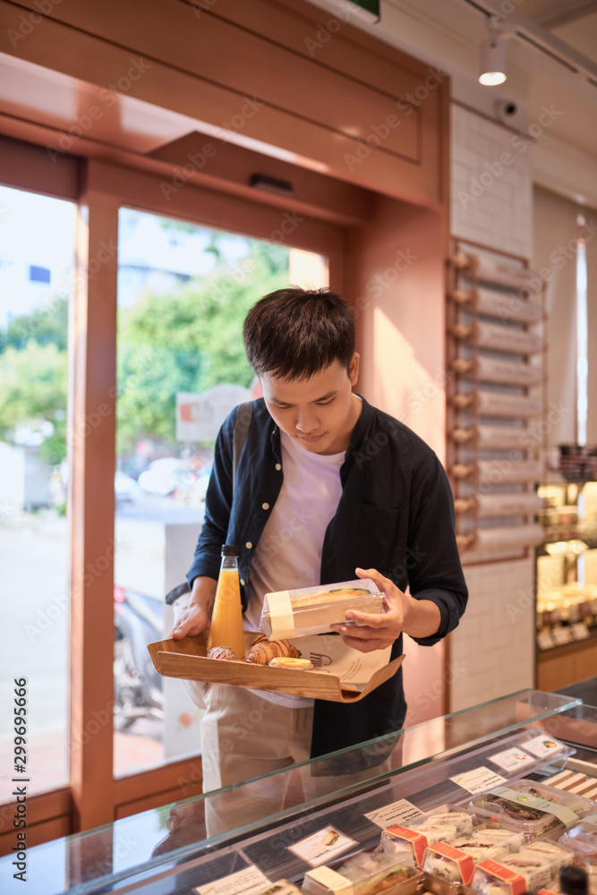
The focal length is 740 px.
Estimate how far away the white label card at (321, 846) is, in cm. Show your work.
Opposite edges: (287, 847), (356, 844)
Actual size ≈ 10.2 cm
Size in the image = sqrt((356 - 287)^2 + (847 - 844)^2) = 69 px
Depth = focal length * actual size / size in the image = 740 * 10.2 / 69 = 109.4 cm
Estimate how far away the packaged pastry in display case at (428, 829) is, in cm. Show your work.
Opposite edges: (384, 851), (470, 814)
Actual size ≈ 14.4 cm
Size in the image = sqrt((470 - 384)^2 + (851 - 814)^2) = 94 px
Depth = focal length * actual size / size in the image = 740 * 14.4 / 94 = 113.4 cm
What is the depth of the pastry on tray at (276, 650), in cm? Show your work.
Opposite edges: (251, 647), (300, 655)
Actual size ≈ 9.5 cm
Size in the image = sqrt((300 - 251)^2 + (655 - 647)^2) = 50 px
Depth = focal length * actual size / size in the image = 740 * 9.5 / 50 = 140.6 cm
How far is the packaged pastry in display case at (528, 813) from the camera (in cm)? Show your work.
Opposite edges: (467, 805), (596, 807)
Actual size ≈ 21.4 cm
Size in the image = sqrt((596 - 467)^2 + (807 - 805)^2) = 129 px
Depth = focal length * actual size / size in the image = 740 * 21.4 / 129 = 122.8 cm
